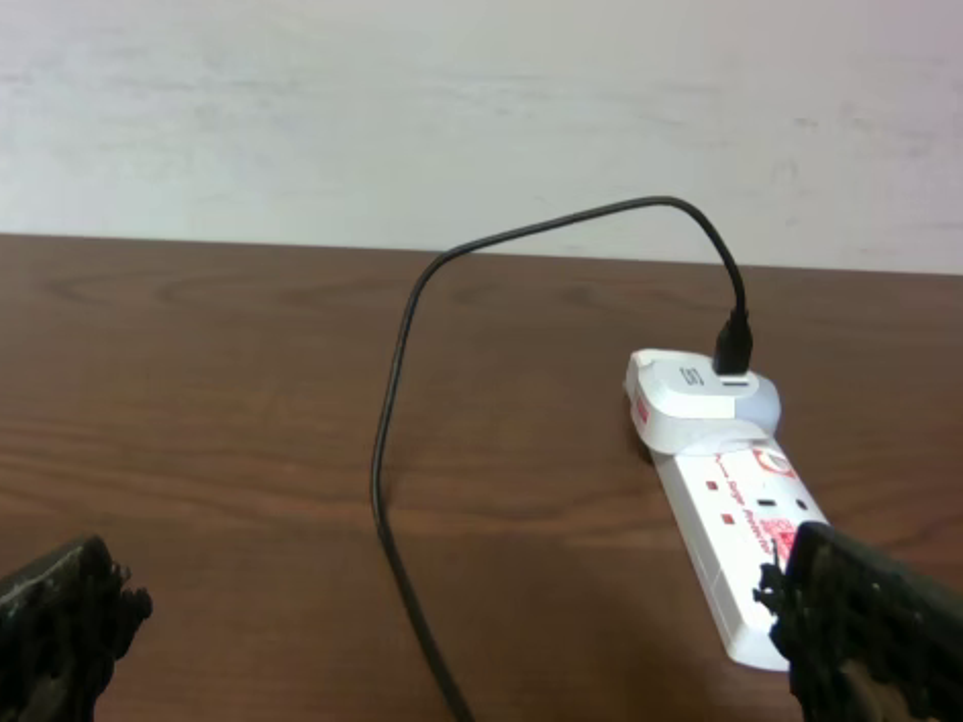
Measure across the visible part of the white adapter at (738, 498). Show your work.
Actual size ≈ 6.6 cm
Opposite edges: (679, 523), (798, 475)
Apparent size = √((798 − 679)² + (523 − 475)²) = 128 px
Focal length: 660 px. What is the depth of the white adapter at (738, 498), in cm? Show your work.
Depth = focal length × actual size / apparent size = 660 × 6.6 / 128 = 34.0 cm
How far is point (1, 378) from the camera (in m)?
0.428
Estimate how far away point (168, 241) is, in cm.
62.7
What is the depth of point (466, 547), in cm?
31.4
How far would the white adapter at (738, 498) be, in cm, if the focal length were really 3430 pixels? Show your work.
Depth = focal length × actual size / apparent size = 3430 × 6.6 / 128 = 176.9 cm
